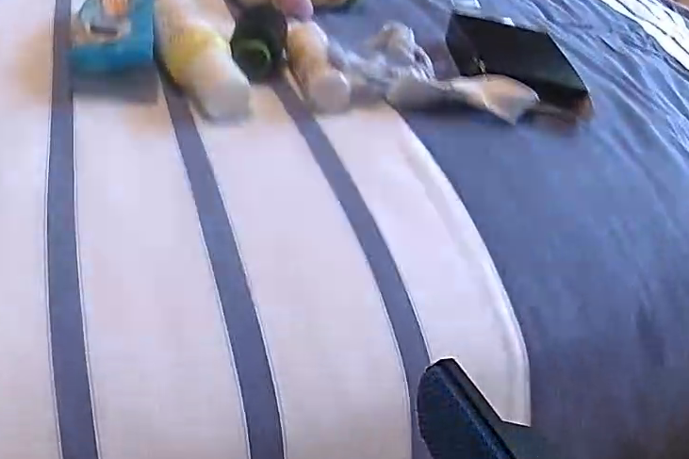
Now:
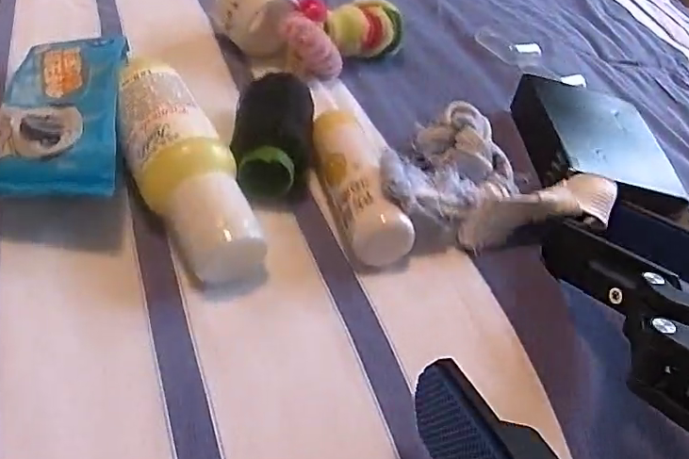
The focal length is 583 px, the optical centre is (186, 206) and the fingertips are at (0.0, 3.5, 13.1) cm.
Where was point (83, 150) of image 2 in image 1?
[132, 40]
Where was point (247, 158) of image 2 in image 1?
[239, 47]
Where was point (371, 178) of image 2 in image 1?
[321, 57]
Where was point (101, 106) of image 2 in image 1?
[143, 18]
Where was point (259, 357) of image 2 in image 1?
[247, 156]
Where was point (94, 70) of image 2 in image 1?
[137, 0]
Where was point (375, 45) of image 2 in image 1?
out of view
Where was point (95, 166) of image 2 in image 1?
[140, 48]
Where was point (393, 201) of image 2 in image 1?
[334, 65]
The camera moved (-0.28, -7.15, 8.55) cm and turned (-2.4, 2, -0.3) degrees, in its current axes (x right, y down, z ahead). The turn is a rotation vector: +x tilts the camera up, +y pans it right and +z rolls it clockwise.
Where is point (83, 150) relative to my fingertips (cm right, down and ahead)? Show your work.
In image 1: (132, 40)
Lens distortion: small
Without the rotation = (132, 40) rotated by (2.4, -2, 0.3) degrees = (112, 12)
Parallax in y = 12 − 150 = -138 px
Pixels from centre = 12 − 206 = -194 px
Depth = (focal length × move down − pixels from centre × move ahead) / parallax = (583 × (-7.15) − (-194) × 8.55) / (-138) = (-4168.45 − (-1658.7)) / (-138) = -2509.75 / (-138) = 18.2 cm
Right of the camera = (x − centre x) × depth / focal length = (83 − 186) × 18.2 / 583 = -3.2 cm
Down from the camera = (y − centre y) × depth / focal length = (150 − 206) × 18.2 / 583 = -1.7 cm
From the fingertips = (right, down, depth) − fingertips = (-3.2, -1.7, 18.2) − (0.0, 3.5, 13.1) = (-3.2, -5.2, 5.1) cm
Between the fingers? no
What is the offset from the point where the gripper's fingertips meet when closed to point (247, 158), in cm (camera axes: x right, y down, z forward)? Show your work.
In image 1: (239, 47)
Lens distortion: small
Without the rotation = (239, 47) rotated by (2.4, -2, 0.3) degrees = (220, 21)
Parallax in y = 21 − 158 = -137 px
Pixels from centre = 21 − 206 = -185 px
Depth = (focal length × move down − pixels from centre × move ahead) / parallax = (583 × (-7.15) − (-185) × 8.55) / (-137) = (-4168.45 − (-1581.75)) / (-137) = -2586.7 / (-137) = 18.9 cm
Right of the camera = (x − centre x) × depth / focal length = (247 − 186) × 18.9 / 583 = 2.0 cm
Down from the camera = (y − centre y) × depth / focal length = (158 − 206) × 18.9 / 583 = -1.6 cm
From the fingertips = (right, down, depth) − fingertips = (2.0, -1.6, 18.9) − (0.0, 3.5, 13.1) = (2.0, -5.1, 5.8) cm
Between the fingers? no
